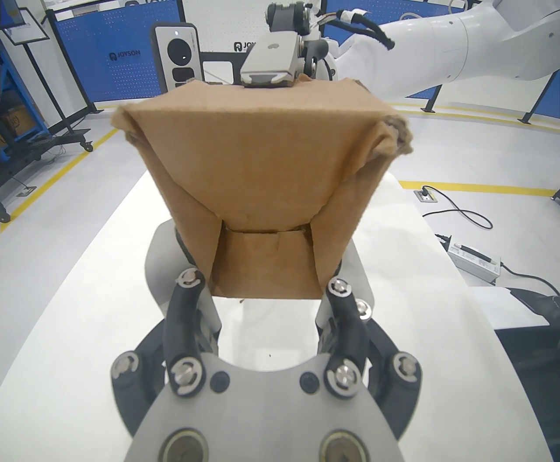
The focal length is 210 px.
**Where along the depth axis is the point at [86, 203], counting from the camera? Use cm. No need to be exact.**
136 cm

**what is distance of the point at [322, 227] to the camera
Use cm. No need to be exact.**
8 cm

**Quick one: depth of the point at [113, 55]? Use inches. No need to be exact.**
85 in

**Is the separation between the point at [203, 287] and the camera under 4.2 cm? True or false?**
false

